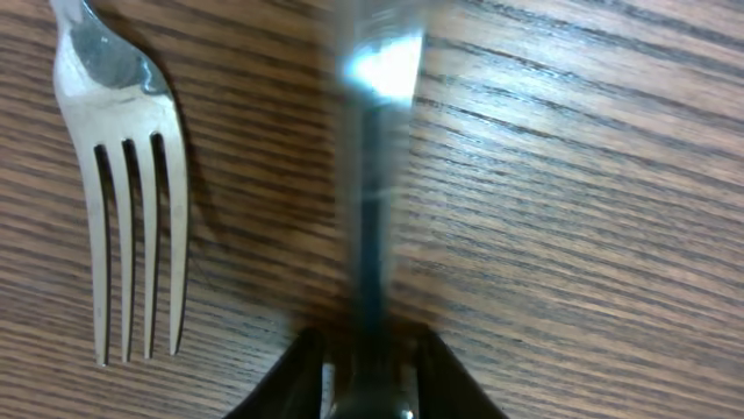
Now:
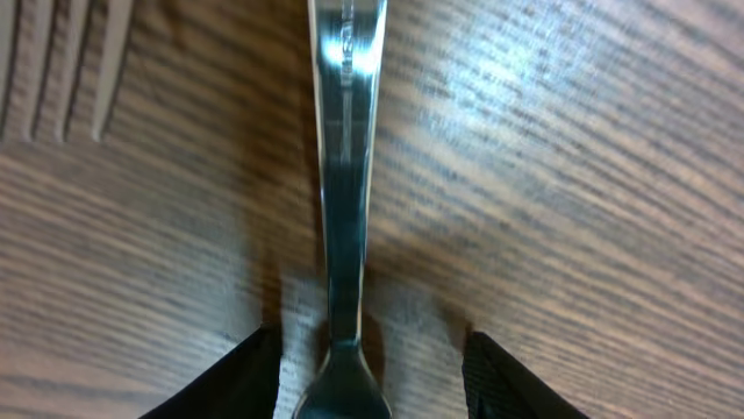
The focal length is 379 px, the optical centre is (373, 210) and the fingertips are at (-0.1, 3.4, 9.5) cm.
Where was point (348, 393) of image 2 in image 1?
out of view
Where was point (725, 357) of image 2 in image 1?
out of view
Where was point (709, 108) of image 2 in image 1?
[684, 218]
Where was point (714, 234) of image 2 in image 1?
[723, 321]
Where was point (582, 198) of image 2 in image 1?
[584, 308]
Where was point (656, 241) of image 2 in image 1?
[666, 335]
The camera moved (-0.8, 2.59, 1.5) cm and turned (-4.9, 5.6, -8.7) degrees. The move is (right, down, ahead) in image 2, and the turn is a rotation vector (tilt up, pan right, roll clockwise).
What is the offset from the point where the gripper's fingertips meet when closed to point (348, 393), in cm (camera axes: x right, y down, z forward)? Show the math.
Match in image 1: out of view, so can't triangulate
Depth ≈ 8.7 cm
Right of the camera = (x − centre x) × depth ÷ focal length = (348 − 373) × 8.7 ÷ 379 = -0.6 cm
Down from the camera = (y − centre y) × depth ÷ focal length = (393 − 210) × 8.7 ÷ 379 = 4.2 cm
From the fingertips = (right, down, depth) − fingertips = (-0.6, 4.2, 8.7) − (-0.1, 3.4, 9.5) = (-0.5, 0.8, -0.8) cm
Between the fingers? yes
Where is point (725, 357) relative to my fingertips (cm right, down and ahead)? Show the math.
Match in image 1: out of view, so can't triangulate
Depth ≈ 10.4 cm
Right of the camera ≈ 9.8 cm
Down from the camera ≈ 4.1 cm
From the fingertips = (right, down, depth) − fingertips = (9.8, 4.1, 10.4) − (-0.1, 3.4, 9.5) = (9.9, 0.7, 0.9) cm
Between the fingers? no
